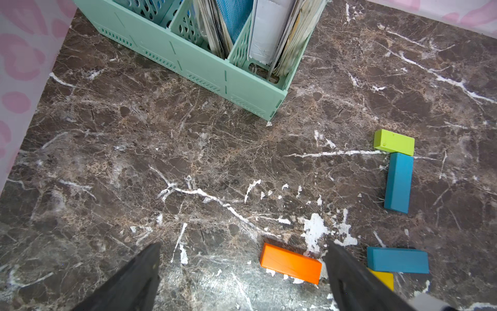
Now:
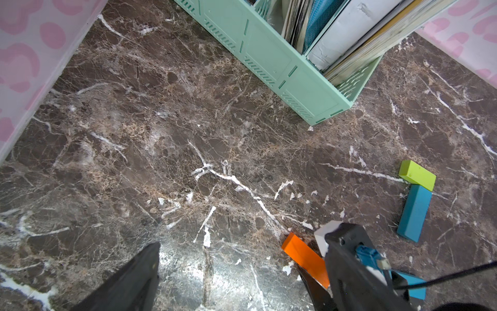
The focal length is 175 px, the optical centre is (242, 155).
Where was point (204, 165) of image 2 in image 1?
[169, 186]
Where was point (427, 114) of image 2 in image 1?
[393, 77]
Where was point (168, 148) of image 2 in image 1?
[131, 177]
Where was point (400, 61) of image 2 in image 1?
[352, 32]
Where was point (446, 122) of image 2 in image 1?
[417, 79]
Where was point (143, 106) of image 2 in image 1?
[102, 144]
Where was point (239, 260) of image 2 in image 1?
[219, 270]
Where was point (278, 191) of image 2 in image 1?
[247, 193]
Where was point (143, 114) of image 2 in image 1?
[104, 151]
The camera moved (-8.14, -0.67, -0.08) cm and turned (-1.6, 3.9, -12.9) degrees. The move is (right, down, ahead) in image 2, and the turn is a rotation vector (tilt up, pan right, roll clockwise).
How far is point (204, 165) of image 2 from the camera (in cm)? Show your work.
In image 1: (169, 186)
Lens distortion: small
Corrected for the turn = (169, 186) rotated by (1.6, -3.9, 12.9) degrees = (150, 163)
Parallax in x = 150 - 204 = -54 px
Pixels from centre = 150 - 242 = -92 px
Depth = (focal length * move right - pixels from centre * move ahead) / parallax = (175 * (-8.14) - (-92) * (-0.08)) / (-54) = (-1424.5 - 7.36) / (-54) = -1431.86 / (-54) = 26.5 cm
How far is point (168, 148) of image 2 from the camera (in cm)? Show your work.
In image 1: (131, 177)
Lens distortion: small
Corrected for the turn = (131, 177) rotated by (1.6, -3.9, 12.9) degrees = (112, 145)
Parallax in x = 112 - 168 = -56 px
Pixels from centre = 112 - 242 = -130 px
Depth = (focal length * move right - pixels from centre * move ahead) / parallax = (175 * (-8.14) - (-130) * (-0.08)) / (-56) = (-1424.5 - 10.4) / (-56) = -1434.9 / (-56) = 25.6 cm
